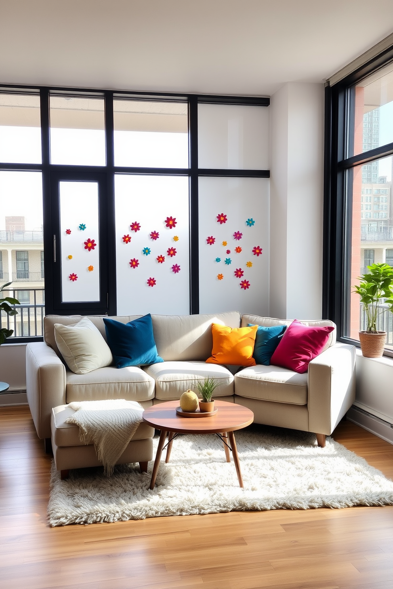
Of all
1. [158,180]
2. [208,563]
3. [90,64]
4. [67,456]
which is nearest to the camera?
[208,563]

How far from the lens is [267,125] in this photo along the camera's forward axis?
5.16 meters

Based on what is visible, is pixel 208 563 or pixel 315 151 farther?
pixel 315 151

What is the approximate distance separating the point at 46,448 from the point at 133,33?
3.03m

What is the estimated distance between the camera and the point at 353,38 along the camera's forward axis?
3.74m

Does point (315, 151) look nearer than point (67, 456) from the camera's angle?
No

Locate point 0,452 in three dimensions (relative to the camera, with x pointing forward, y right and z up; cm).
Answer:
(347, -138, -111)

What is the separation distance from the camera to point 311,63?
4.22 metres

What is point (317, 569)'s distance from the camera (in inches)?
83.6

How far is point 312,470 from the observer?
309cm

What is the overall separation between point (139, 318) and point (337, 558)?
8.50 feet

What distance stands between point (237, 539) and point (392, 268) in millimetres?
2376

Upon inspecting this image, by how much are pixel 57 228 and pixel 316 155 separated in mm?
2584

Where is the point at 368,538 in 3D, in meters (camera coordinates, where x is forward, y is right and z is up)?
(2.37, 0.82, -1.17)

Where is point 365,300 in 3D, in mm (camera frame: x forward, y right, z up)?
(3883, 1327, -45)

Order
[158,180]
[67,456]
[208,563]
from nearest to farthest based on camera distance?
1. [208,563]
2. [67,456]
3. [158,180]

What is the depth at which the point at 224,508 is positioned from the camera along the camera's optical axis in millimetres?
2643

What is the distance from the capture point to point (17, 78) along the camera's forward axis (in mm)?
4477

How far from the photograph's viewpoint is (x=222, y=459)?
328 cm

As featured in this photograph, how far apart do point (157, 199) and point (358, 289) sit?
2.16 m

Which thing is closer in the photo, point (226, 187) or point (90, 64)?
point (90, 64)

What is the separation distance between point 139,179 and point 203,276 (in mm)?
1153

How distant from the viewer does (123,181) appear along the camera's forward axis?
192 inches
